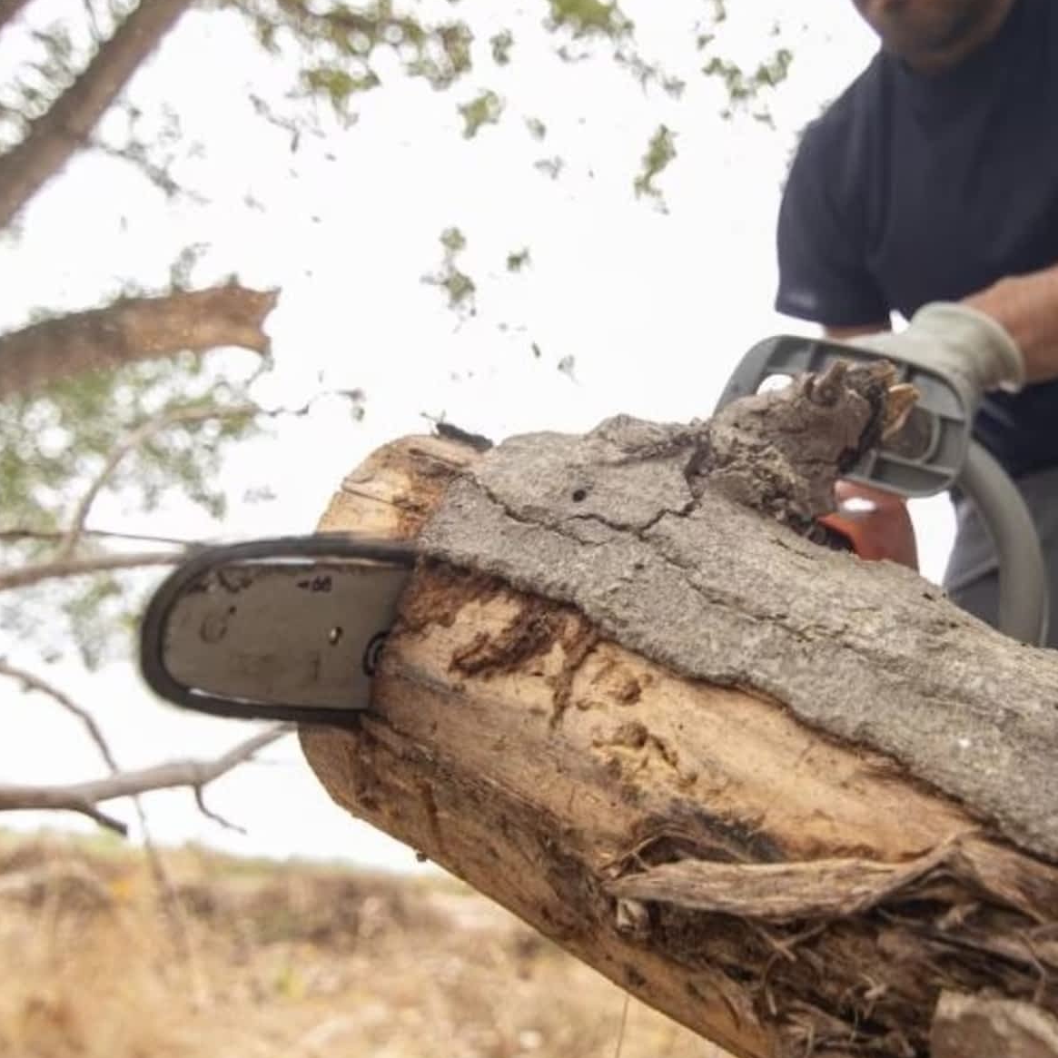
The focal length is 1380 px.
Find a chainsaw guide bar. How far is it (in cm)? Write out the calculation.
Position in the image: (276, 627)
Edge pixels: (141, 663), (403, 592)
Apparent size = √((403 - 141)² + (663 - 592)²) = 271 px
Physical size ≈ 14.6 cm
Distance from the camera = focal length · physical size / apparent size = 1380 · 14.6 / 271 = 74.3 cm
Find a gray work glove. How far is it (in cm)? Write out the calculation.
Position in the image: (955, 351)
Edge pixels: (847, 339), (1024, 369)
Apparent size = √((1024 - 847)² + (369 - 339)²) = 180 px
Physical size ≈ 12.9 cm
Distance from the camera = focal length · physical size / apparent size = 1380 · 12.9 / 180 = 98.9 cm
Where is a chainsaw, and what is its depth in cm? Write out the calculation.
Position in the image: (356, 581)
Edge pixels: (141, 656), (996, 462)
Apparent size = √((996 - 141)² + (656 - 462)²) = 877 px
Physical size ≈ 48.5 cm
Distance from the camera = focal length · physical size / apparent size = 1380 · 48.5 / 877 = 76.3 cm
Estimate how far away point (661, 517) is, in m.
0.750
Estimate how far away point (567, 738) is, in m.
0.705
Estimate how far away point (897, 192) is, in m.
1.326
